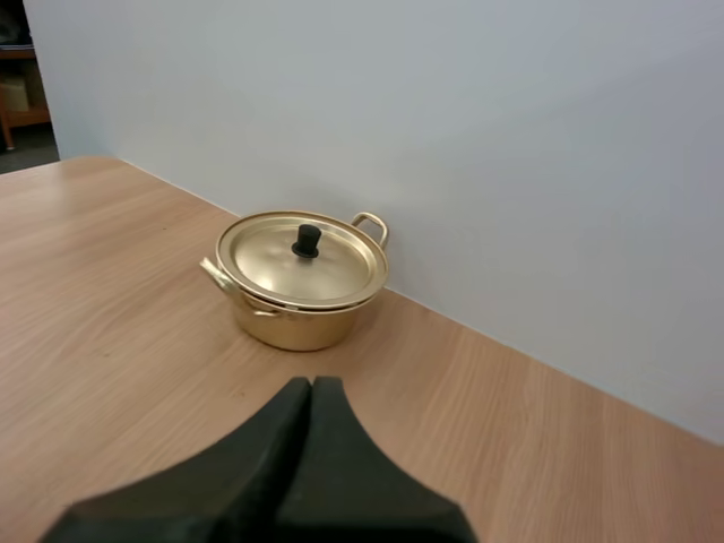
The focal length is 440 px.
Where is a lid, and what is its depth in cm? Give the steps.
Position in the image: (298, 259)
Endpoints: (218, 260), (386, 260)
Size in the image = 386 - 218 = 168 px
Physical size ≈ 16.3 cm
Depth = focal length * physical size / size in the image = 440 * 16.3 / 168 = 42.7 cm
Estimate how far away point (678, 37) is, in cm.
32.7
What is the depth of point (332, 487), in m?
0.062
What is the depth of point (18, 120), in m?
1.882
